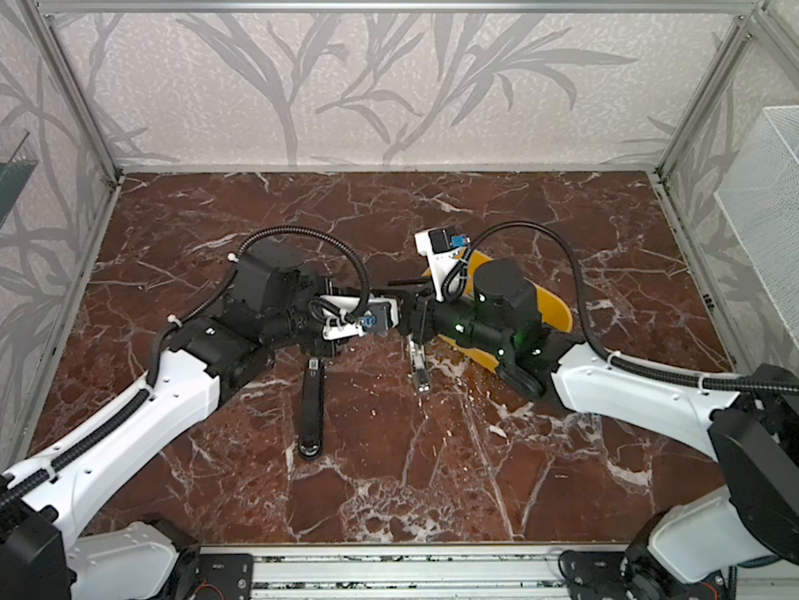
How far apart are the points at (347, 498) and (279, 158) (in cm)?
70.3
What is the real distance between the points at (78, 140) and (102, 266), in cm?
26.4
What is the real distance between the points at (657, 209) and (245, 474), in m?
0.93
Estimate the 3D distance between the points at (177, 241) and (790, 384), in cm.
96.2
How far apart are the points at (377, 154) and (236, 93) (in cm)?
31.9
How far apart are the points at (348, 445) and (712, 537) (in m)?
0.48
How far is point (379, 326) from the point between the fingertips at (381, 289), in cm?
17.0
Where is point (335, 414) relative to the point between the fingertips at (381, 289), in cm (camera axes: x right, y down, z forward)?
-6.9, 20.2, 8.0
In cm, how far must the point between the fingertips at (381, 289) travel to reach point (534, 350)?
23.7
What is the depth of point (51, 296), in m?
1.06
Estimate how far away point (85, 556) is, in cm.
51.5
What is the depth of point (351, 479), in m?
0.84
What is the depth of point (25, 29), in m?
0.97
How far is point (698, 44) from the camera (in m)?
1.06
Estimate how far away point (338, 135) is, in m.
1.22
